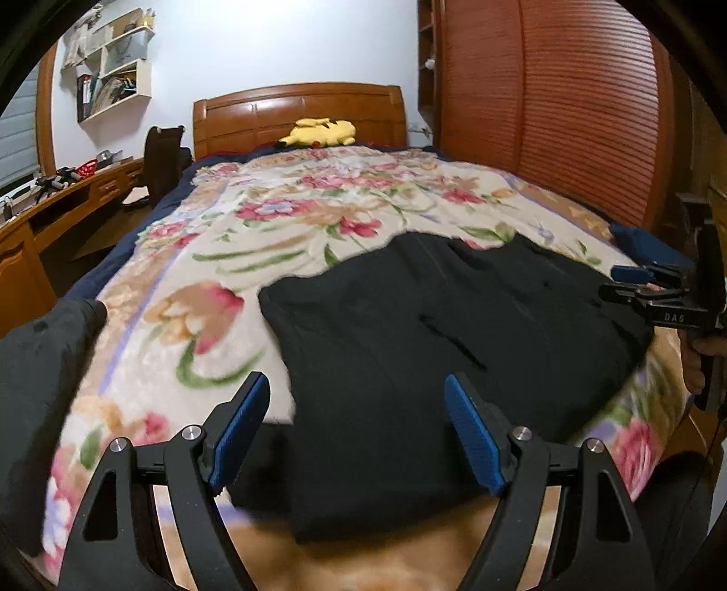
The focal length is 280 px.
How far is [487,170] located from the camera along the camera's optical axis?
827 mm

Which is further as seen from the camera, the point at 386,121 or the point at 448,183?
the point at 386,121

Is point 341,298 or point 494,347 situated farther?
point 341,298

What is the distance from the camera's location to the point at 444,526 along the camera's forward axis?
0.430 feet

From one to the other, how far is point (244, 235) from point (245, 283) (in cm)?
17.9

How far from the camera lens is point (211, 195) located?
83.6 centimetres

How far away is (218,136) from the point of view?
4.256 ft

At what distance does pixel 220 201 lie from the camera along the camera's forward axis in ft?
2.42

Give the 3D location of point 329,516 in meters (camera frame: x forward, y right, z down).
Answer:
(0.115, -0.014, 0.107)

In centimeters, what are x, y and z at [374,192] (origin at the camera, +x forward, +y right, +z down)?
(69.4, 4.8, -30.1)

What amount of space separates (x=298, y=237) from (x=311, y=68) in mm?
1618

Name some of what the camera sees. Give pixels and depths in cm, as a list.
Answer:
- yellow plush toy [321, 132]: 135.0 cm
- floral blanket [291, 214]: 57.5 cm
- black garment [435, 336]: 22.4 cm
- wooden headboard [295, 108]: 135.9 cm

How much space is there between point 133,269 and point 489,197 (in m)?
0.89

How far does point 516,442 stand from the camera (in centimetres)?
6.6

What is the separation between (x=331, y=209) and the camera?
0.60 meters

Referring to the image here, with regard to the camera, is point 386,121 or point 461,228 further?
point 386,121

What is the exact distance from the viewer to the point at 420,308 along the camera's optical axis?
248mm

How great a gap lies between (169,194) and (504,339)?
124.7 centimetres
